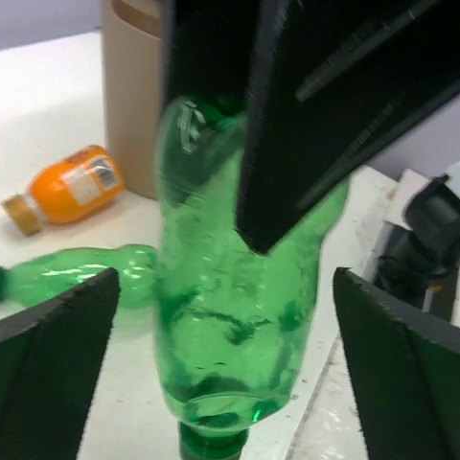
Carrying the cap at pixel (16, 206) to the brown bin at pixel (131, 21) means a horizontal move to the right in the frame.
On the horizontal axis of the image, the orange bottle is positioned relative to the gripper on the left.
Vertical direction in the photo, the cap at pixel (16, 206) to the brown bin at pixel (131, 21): up.
